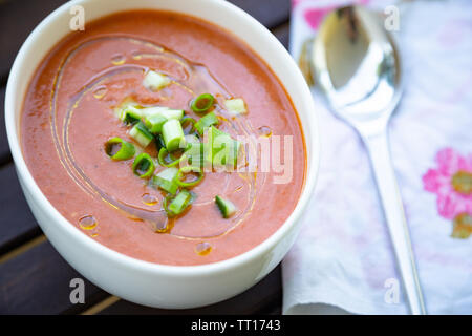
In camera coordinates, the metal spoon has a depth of 45.9 cm.
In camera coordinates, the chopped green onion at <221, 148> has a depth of 38.0 cm.
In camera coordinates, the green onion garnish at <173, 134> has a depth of 37.8 cm.
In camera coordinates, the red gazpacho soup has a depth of 38.2 cm.
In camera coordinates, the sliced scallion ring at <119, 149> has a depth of 38.0 cm.
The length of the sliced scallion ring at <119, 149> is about 1.2 cm.
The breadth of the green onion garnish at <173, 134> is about 0.8 cm.
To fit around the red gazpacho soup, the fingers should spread 11.9 cm.
